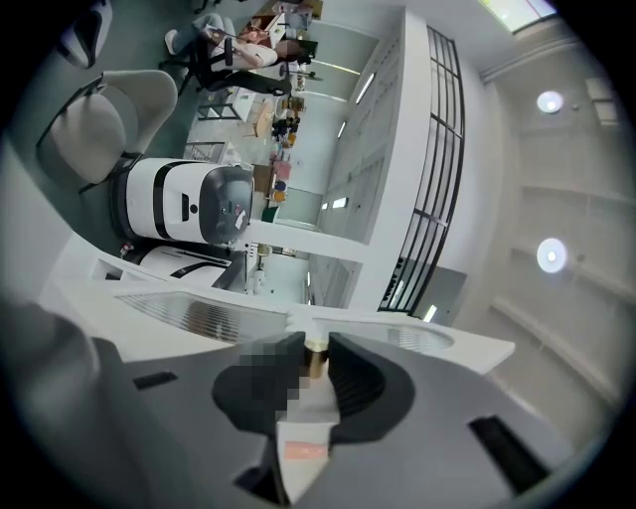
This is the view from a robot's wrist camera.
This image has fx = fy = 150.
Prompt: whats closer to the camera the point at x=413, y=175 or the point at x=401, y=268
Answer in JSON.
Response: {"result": "point at x=413, y=175"}

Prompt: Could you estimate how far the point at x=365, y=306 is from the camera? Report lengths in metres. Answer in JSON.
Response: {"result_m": 1.98}

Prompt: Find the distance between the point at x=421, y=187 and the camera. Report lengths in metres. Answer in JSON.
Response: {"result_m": 1.85}

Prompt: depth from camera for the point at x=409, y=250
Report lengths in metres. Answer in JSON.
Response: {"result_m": 2.07}

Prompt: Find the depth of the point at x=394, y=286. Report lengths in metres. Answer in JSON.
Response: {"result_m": 2.21}

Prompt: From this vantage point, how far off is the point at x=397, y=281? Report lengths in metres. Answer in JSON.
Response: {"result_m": 2.20}

